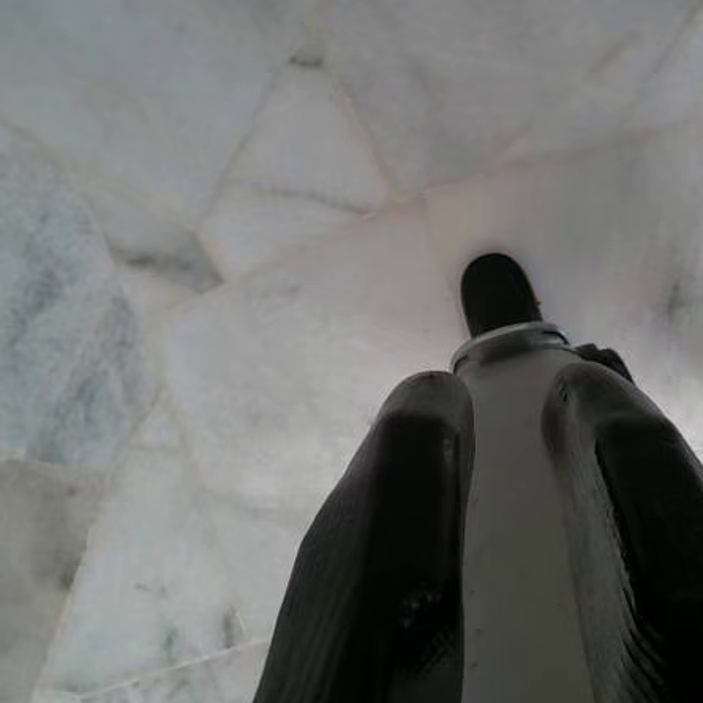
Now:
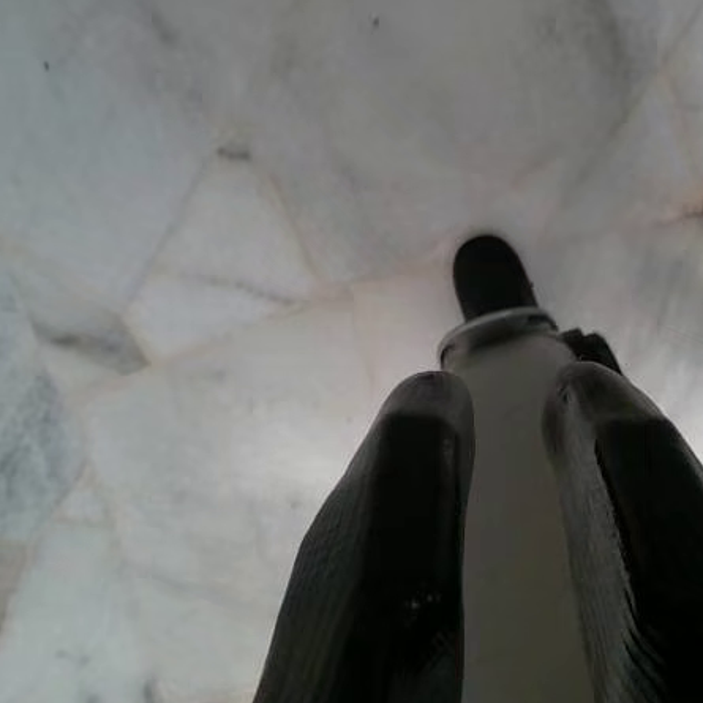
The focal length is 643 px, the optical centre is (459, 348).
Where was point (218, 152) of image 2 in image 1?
[290, 61]
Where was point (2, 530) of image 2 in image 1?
[80, 458]
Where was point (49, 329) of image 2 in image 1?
[125, 250]
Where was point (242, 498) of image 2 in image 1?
[318, 418]
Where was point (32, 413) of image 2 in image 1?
[108, 337]
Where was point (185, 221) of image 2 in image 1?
[258, 133]
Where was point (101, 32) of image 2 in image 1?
out of view
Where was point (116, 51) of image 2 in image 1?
out of view
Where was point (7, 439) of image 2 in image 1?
[84, 366]
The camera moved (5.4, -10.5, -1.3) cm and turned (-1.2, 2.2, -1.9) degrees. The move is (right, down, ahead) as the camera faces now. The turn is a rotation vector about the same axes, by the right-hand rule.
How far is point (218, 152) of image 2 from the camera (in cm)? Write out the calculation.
Match in image 1: (290, 61)
Lens distortion: small
Without the rotation = (290, 61) rotated by (1.2, -2.2, 1.9) degrees = (272, 36)
Disparity in y = 36 - 152 = -116 px
Pixels from centre = 36 - 348 = -312 px
Depth = (focal length × move down - pixels from centre × move ahead) / disparity = (643 × (-10.5) - (-312) × (-1.3)) / (-116) = (-6751.5 - 405.6) / (-116) = -7157.1 / (-116) = 61.7 cm
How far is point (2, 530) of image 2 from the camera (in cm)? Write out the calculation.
Match in image 1: (80, 458)
Lens distortion: small
Without the rotation = (80, 458) rotated by (1.2, -2.2, 1.9) degrees = (44, 433)
Disparity in y = 433 - 530 = -97 px
Pixels from centre = 433 - 348 = 85 px
Depth = (focal length × move down - pixels from centre × move ahead) / disparity = (643 × (-10.5) - 85 × (-1.3)) / (-97) = (-6751.5 - (-110.5)) / (-97) = -6641 / (-97) = 68.5 cm
